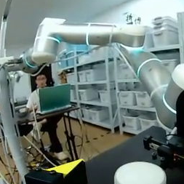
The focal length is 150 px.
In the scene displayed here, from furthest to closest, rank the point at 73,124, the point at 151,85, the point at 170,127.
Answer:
the point at 73,124 → the point at 151,85 → the point at 170,127

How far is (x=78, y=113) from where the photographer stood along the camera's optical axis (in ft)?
10.512

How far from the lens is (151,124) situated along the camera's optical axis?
189.5 centimetres

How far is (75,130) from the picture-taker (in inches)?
117.60

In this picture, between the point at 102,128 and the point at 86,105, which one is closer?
the point at 102,128

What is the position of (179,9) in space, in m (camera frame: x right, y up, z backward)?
(1.218, 1.341, -1.860)

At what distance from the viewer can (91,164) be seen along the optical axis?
1.566 ft

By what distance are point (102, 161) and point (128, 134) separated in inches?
79.12

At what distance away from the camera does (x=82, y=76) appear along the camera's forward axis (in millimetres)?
3208

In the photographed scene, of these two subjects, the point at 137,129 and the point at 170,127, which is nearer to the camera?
the point at 170,127

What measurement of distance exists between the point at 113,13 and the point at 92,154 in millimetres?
2746

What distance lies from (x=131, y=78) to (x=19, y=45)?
4052 mm

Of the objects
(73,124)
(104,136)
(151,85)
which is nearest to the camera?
(151,85)

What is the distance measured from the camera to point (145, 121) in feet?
6.458

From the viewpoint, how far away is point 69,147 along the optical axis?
1632 mm

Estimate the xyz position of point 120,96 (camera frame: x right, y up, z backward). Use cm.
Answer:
(44.0, -6.7, -235.6)

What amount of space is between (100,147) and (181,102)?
209.4 cm

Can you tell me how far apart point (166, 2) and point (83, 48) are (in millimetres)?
1921

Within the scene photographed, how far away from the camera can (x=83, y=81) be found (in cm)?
318.9

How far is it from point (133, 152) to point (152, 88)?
0.245 metres

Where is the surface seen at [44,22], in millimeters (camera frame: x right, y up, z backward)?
(-242, 317, -648)

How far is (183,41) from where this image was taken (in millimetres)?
1464

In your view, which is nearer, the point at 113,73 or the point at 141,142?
the point at 141,142
